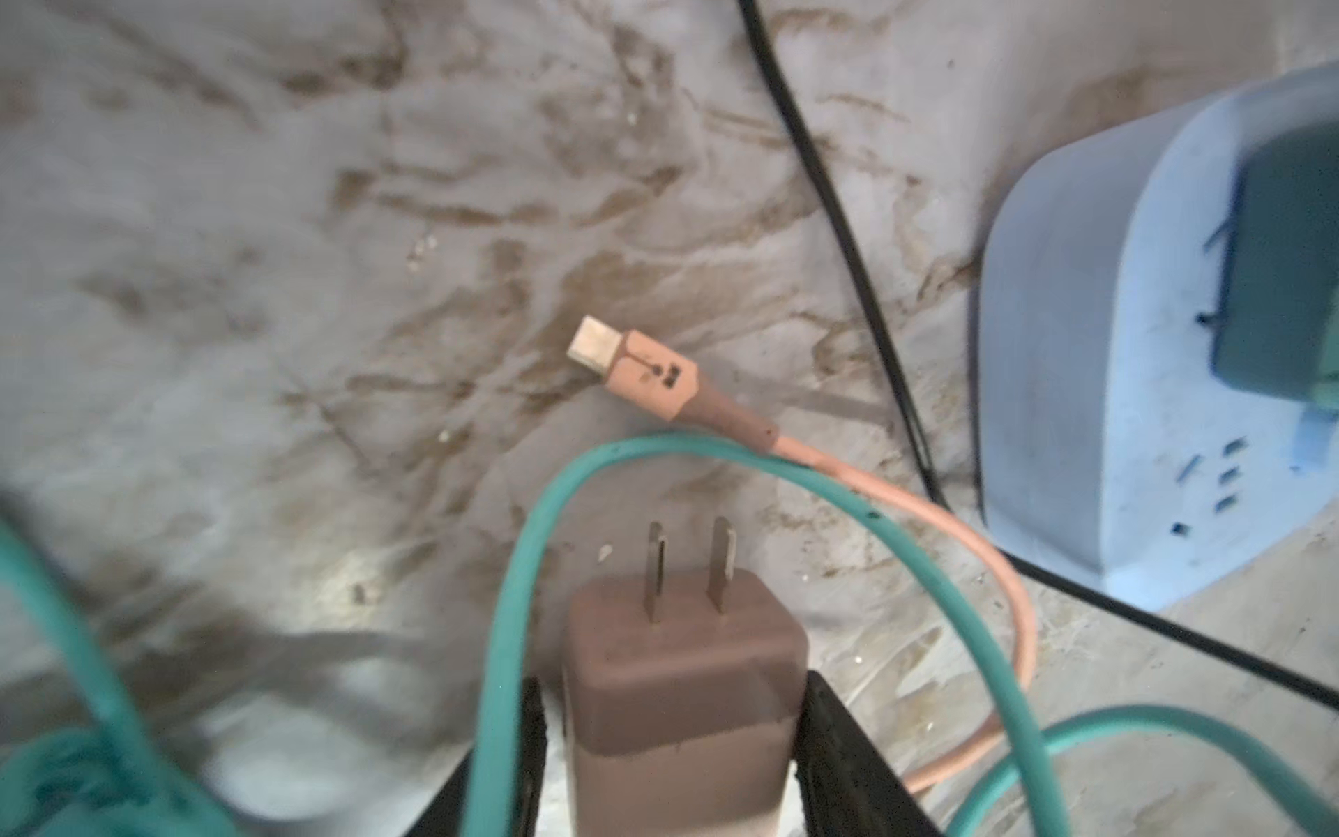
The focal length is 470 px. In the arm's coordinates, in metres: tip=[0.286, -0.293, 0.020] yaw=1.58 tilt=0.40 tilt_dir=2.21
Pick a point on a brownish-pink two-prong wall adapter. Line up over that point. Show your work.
Brownish-pink two-prong wall adapter: pixel (684, 674)
Where the gripper would land: (662, 701)
Offset right in the picture ~ -0.001 m
Offset up in the picture ~ 0.018 m
Picture right, in the arm's axes = (cos(yaw), sin(yaw)) = (cos(1.58), sin(1.58)) = (-0.009, 1.000)
Picture up, in the arm's axes = (-sin(yaw), cos(yaw)) = (-1.000, -0.009)
Move = offset right * picture right + offset up * picture up = -0.001 * (-0.009, 1.000) + 0.018 * (-1.000, -0.009) = (-0.018, -0.001) m
New position = tip + move = (0.286, -0.293) + (-0.018, -0.001) = (0.268, -0.294) m
Distance to move = sqrt((-0.018)**2 + (-0.001)**2) = 0.018 m
Lined up already (within 0.02 m)? 0.018 < 0.02, so yes
